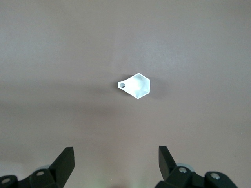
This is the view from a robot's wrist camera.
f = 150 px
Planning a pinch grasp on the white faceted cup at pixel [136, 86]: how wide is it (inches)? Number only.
4.1

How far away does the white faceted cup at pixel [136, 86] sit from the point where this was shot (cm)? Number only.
59.7

